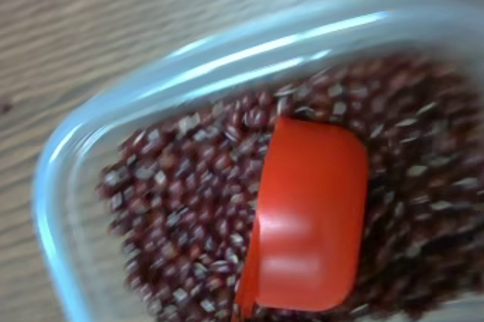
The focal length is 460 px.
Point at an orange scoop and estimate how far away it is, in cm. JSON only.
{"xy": [300, 267], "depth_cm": 13.4}
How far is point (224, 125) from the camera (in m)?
0.165
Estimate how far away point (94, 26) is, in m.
0.203
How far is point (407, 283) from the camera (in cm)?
16.4
